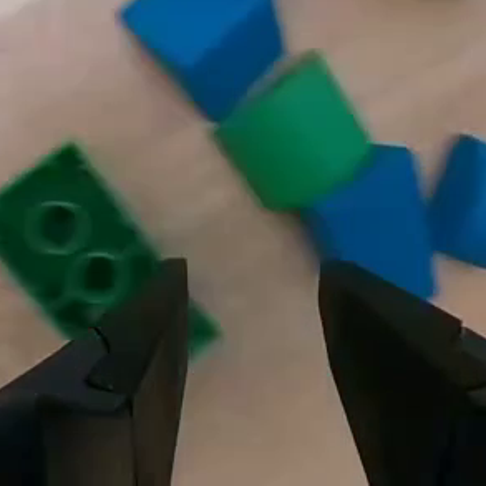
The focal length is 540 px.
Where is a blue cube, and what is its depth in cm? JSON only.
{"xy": [203, 22], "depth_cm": 13.3}
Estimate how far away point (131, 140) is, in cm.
15.0
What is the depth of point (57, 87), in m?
0.143
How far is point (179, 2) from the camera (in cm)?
13.7
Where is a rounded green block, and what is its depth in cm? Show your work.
Pixel: (294, 135)
Opposite edges: (240, 174), (349, 101)
Apparent size = √((349 - 240)² + (174 - 101)²) = 131 px
True size ≈ 3.6 cm
Depth = focal length · true size / apparent size = 540 · 3.6 / 131 = 14.8 cm
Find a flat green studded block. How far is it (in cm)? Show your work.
Pixel: (70, 246)
Opposite edges: (19, 278), (117, 204)
Apparent size = √((117 - 19)² + (278 - 204)²) = 123 px
True size ≈ 2.9 cm
Depth = focal length · true size / apparent size = 540 · 2.9 / 123 = 12.7 cm
